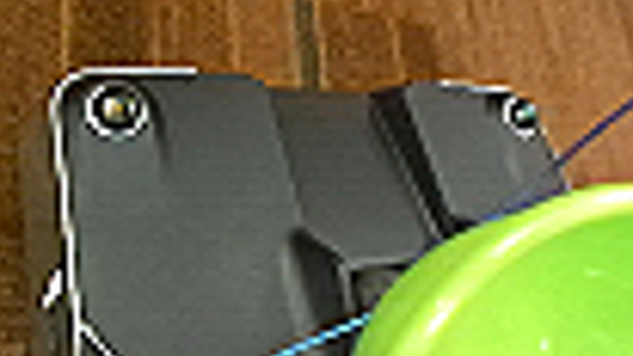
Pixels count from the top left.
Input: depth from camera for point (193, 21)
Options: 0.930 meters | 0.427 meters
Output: 0.930 meters
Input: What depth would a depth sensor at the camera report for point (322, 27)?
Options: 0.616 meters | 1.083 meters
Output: 1.083 meters
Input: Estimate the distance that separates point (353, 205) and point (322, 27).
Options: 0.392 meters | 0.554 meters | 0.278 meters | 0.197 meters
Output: 0.554 meters
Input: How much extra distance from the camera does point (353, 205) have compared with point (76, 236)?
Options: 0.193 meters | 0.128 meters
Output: 0.193 meters
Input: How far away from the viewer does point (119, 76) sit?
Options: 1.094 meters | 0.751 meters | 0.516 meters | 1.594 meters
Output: 0.516 meters
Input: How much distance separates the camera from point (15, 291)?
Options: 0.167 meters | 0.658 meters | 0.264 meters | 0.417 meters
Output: 0.658 meters
